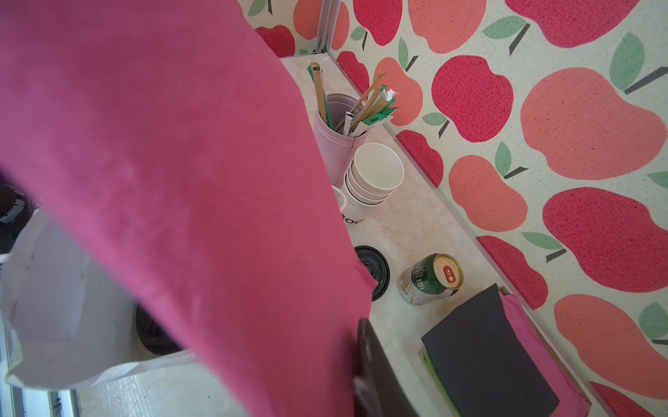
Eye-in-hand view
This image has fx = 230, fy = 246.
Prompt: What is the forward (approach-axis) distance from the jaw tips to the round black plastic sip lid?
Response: 0.259 m or so.

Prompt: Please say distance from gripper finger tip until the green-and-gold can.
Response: Roughly 0.320 m.

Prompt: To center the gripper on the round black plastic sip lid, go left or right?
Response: right

